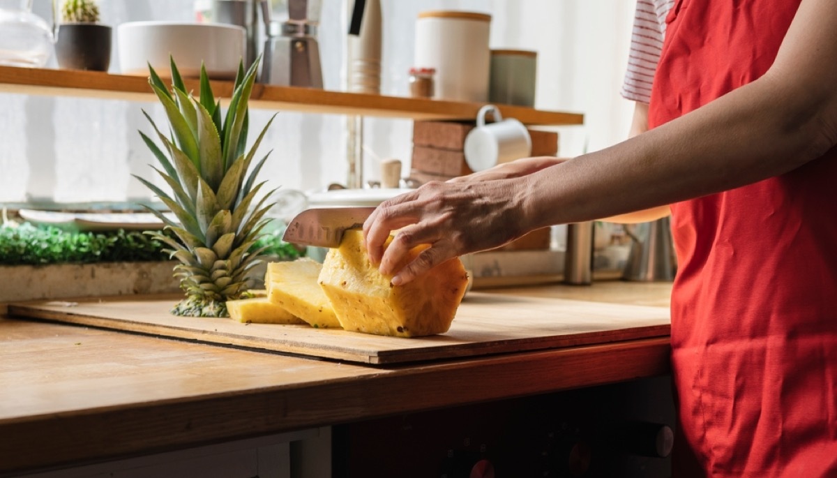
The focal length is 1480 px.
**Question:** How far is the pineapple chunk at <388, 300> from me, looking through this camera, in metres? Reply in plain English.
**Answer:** The camera sees the pineapple chunk at <388, 300> at a depth of 1.27 m.

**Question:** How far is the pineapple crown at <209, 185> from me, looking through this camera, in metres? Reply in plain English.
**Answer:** The camera sees the pineapple crown at <209, 185> at a depth of 1.46 m.

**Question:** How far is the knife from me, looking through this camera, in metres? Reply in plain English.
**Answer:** The camera sees the knife at a depth of 1.32 m.

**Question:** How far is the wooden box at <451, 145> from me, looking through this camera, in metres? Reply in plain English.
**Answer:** The camera sees the wooden box at <451, 145> at a depth of 1.96 m.

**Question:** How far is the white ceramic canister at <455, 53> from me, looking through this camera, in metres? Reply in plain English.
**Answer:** The camera sees the white ceramic canister at <455, 53> at a depth of 1.95 m.

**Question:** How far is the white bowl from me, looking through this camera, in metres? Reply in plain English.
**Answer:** The camera sees the white bowl at a depth of 1.64 m.

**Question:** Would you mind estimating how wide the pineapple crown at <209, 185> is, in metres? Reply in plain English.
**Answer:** A gripper closing on the pineapple crown at <209, 185> needs an opening of about 0.11 m.

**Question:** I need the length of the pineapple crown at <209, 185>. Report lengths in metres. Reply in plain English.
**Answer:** At full length, the pineapple crown at <209, 185> measures close to 0.25 m.

